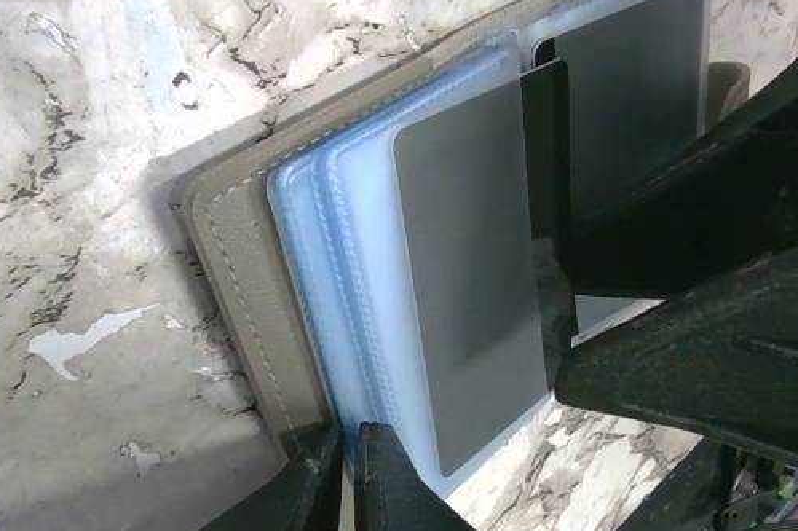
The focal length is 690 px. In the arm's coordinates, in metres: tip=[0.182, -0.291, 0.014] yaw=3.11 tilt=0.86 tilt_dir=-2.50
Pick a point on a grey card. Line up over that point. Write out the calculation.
Grey card: pixel (458, 150)
Spot straight below the gripper: (330, 426)
Gap right in the picture ≈ 0.023 m
Gap up in the picture ≈ 0.059 m
Picture right, in the arm's axes = (cos(yaw), sin(yaw)) = (cos(3.11), sin(3.11)) = (-1.000, 0.032)
Picture up, in the arm's axes = (-sin(yaw), cos(yaw)) = (-0.032, -1.000)
Move = gap right × picture right + gap up × picture up = 0.023 × (-1.000, 0.032) + 0.059 × (-0.032, -1.000) = (-0.025, -0.058) m
Target = tip + move = (0.182, -0.291) + (-0.025, -0.058) = (0.157, -0.349) m
Distance to move = √((-0.025)² + (-0.058)²) = 0.063 m
Already lined up (within 0.02 m)? 0.063 ≥ 0.02, so no
